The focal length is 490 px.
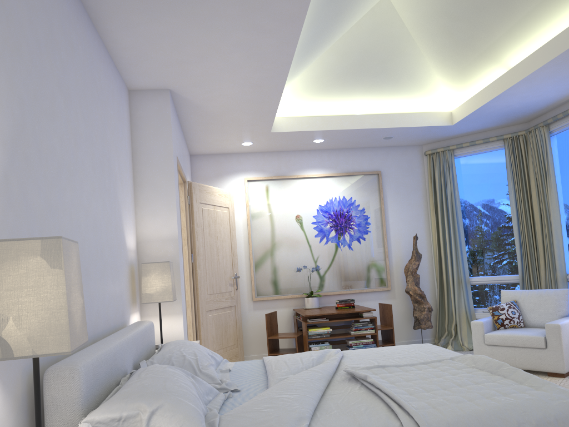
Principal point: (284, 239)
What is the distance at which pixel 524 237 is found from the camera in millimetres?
5426

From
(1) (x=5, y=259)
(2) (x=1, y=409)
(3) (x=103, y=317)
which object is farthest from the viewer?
(3) (x=103, y=317)

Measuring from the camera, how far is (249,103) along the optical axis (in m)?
4.18

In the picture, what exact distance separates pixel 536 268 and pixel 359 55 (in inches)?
117

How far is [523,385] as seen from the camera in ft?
6.47

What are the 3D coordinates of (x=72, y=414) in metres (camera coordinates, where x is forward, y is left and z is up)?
(1.54, 0.66, -0.55)

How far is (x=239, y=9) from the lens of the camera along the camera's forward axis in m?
2.69

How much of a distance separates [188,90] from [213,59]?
0.58 metres

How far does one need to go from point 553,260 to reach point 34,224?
5.03 metres

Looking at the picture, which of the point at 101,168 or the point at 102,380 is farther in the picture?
the point at 101,168

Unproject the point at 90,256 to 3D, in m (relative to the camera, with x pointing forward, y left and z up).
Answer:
(2.36, 0.93, -0.08)

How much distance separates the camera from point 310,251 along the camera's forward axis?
5.91 m

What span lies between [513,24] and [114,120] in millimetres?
3157

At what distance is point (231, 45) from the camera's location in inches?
122

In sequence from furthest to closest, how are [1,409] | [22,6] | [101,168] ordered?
1. [101,168]
2. [22,6]
3. [1,409]

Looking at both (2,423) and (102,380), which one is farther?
(102,380)

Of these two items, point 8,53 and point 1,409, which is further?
point 8,53

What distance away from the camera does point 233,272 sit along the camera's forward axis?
554cm

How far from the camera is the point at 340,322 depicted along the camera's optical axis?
19.3 ft

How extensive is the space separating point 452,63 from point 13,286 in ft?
15.2

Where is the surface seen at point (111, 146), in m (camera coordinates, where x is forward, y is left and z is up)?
(3.00, 1.05, 0.57)

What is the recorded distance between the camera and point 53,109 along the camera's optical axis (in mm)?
1969

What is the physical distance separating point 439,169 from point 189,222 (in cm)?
311
